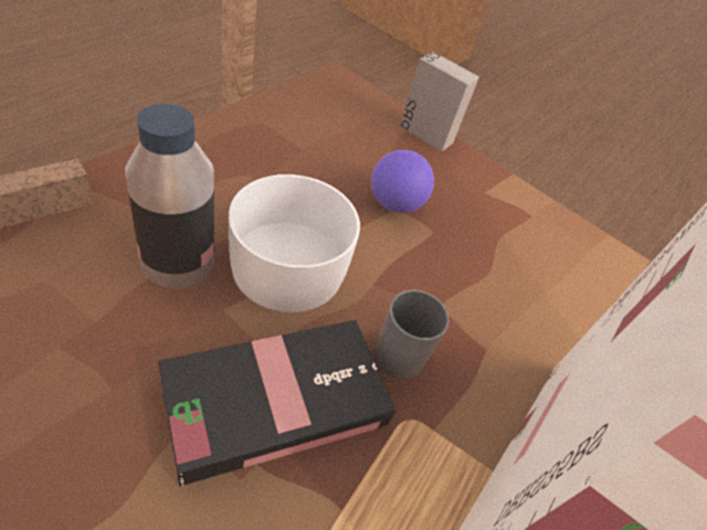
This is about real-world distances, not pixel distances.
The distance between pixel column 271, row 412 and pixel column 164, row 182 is 142 mm.
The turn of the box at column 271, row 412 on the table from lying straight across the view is 21 degrees.
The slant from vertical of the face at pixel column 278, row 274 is 0 degrees.
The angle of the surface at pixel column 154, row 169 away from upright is 27 degrees.
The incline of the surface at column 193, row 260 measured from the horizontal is 90 degrees.
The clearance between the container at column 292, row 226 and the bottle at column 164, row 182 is 10 mm.
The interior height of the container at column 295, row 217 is 46 mm.
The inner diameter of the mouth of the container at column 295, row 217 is 84 mm.
